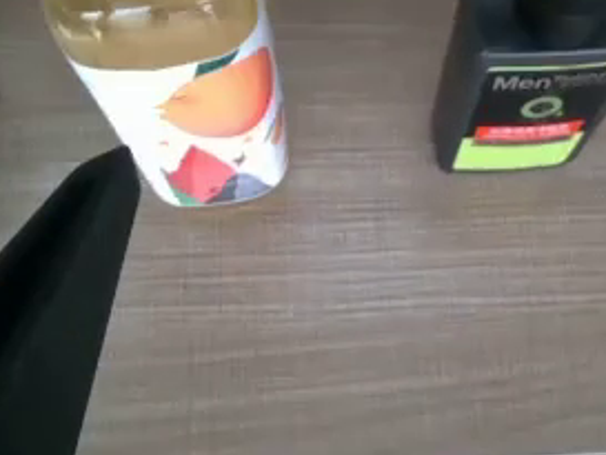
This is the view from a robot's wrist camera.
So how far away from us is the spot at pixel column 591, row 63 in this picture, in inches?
9.4
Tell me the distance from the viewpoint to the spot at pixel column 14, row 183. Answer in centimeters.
34.0
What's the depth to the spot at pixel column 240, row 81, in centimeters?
22.9
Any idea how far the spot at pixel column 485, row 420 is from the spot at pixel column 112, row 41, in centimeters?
20.8
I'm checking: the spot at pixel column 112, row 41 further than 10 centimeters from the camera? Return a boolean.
True
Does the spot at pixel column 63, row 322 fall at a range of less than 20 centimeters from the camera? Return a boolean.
True
